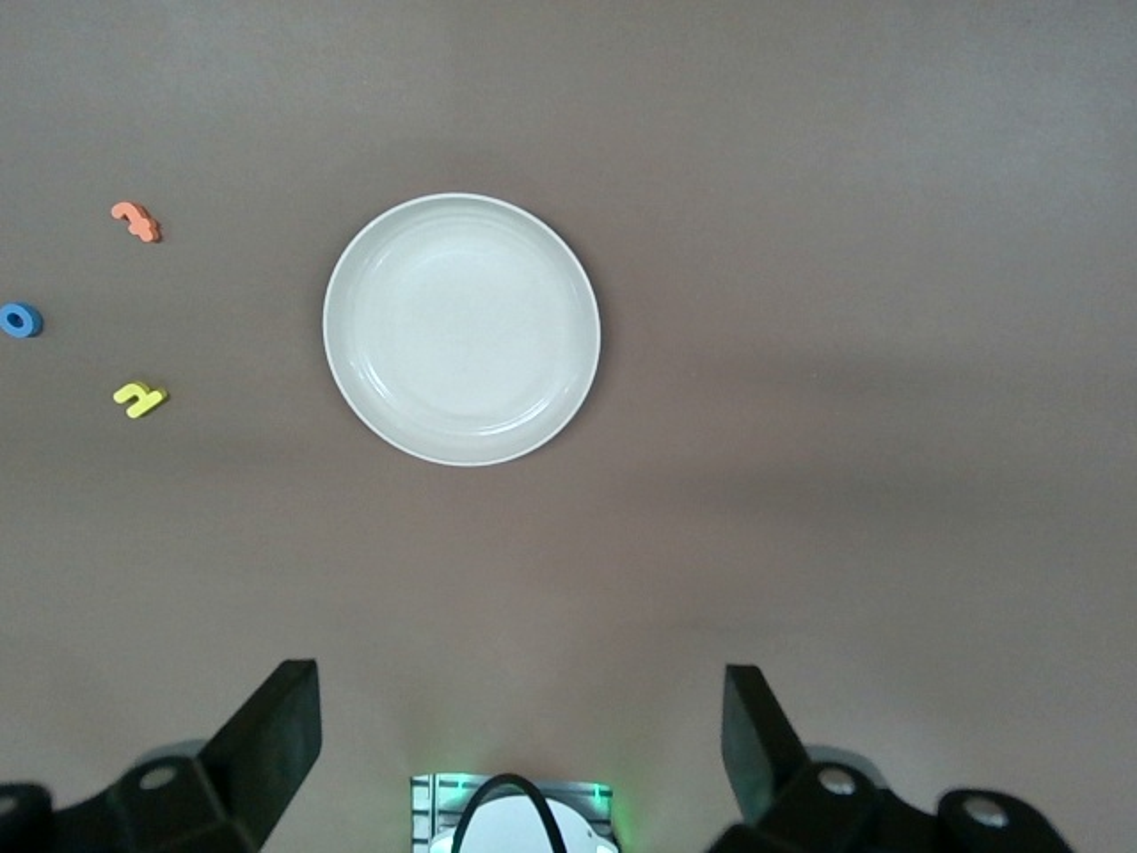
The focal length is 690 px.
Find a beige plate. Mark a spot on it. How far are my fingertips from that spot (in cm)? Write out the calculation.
Where the fingertips would meet: at (527, 679), depth ≈ 16.4 cm
Beige plate: at (462, 329), depth ≈ 51.1 cm
Ahead = object depth - fingertip depth = 51.1 - 16.4 = 34.7 cm
Right of the fingertips ≈ -7.1 cm
Down from the fingertips ≈ -13.4 cm
Straight-line distance = sqrt(ahead^2 + right^2 + down^2) = sqrt(34.7^2 + (-7.1)^2 + (-13.4)^2) = 37.9 cm
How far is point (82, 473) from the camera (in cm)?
55.6
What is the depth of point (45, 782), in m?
0.667
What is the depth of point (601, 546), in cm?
57.8
